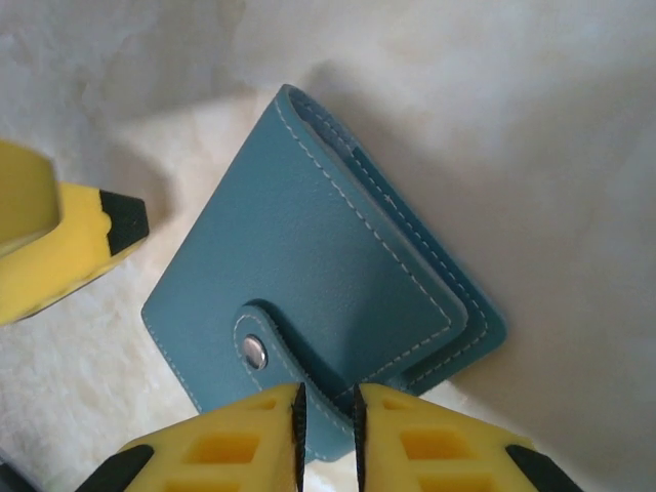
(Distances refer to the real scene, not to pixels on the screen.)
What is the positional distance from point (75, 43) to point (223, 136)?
108mm

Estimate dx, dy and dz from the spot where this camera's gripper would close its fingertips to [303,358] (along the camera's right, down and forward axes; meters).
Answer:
(-0.007, -0.007, 0.012)

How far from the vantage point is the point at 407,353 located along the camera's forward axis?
89 mm

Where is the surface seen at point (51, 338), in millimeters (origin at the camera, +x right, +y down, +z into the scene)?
(-171, 55, 247)

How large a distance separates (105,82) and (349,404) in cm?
16.6

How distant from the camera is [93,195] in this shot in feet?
0.460

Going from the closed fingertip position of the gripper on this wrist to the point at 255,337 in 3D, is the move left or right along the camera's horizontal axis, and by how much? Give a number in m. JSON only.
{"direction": "left", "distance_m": 0.020}

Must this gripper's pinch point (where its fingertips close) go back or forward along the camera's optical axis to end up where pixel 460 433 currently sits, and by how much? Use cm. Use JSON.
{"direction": "back", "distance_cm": 2.6}

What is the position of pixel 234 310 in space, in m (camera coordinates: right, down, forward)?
(-0.027, 0.017, 0.118)

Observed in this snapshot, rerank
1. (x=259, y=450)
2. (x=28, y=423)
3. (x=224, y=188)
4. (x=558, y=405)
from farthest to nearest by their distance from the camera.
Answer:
(x=28, y=423) → (x=224, y=188) → (x=558, y=405) → (x=259, y=450)

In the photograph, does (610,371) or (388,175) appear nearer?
(610,371)

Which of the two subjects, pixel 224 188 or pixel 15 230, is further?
pixel 224 188

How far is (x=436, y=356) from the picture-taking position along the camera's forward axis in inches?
3.61

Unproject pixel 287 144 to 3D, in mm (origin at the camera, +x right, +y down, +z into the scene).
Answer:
(-10, -25, 95)

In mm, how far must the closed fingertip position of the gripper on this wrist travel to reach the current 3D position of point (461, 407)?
34

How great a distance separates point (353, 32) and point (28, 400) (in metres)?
0.334

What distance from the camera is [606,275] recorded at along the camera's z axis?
0.260 ft

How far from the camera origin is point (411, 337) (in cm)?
8.8

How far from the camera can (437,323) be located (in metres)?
0.084

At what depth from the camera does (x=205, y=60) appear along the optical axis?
0.442ft

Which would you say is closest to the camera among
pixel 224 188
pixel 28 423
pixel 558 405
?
pixel 558 405

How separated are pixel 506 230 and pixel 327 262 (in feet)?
0.134

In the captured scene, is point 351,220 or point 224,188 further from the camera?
point 224,188

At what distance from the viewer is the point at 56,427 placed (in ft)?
0.865

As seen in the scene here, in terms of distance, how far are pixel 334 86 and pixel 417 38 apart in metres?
0.025

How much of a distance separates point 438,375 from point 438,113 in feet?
0.201

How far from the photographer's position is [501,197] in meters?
0.088
